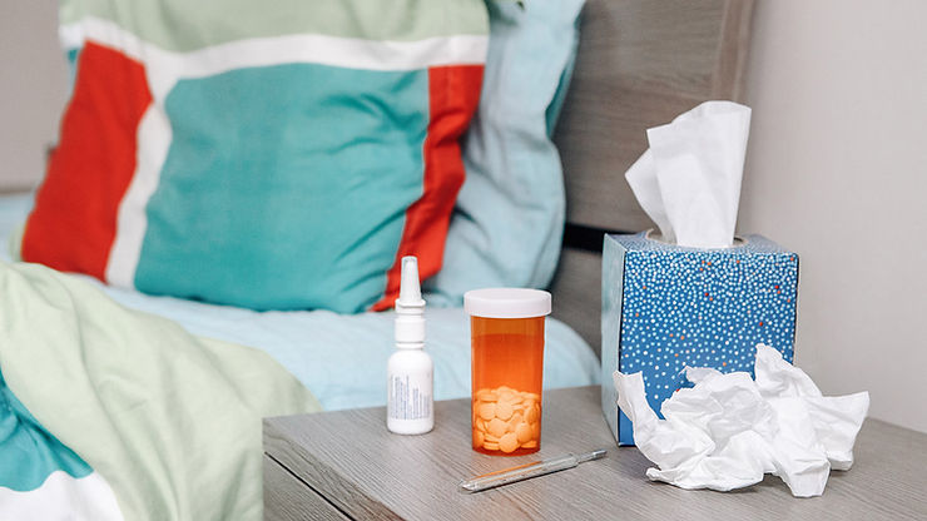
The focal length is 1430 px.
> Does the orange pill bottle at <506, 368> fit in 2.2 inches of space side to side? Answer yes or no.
Yes.
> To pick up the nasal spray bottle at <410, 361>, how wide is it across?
Approx. 1.0 inches.
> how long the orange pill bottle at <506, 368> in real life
Approx. 3.7 inches.
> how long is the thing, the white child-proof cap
Approx. 1.8 inches.
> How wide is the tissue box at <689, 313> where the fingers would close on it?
Approx. 4.6 inches.
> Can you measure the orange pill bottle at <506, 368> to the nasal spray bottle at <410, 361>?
Approx. 2.5 inches.
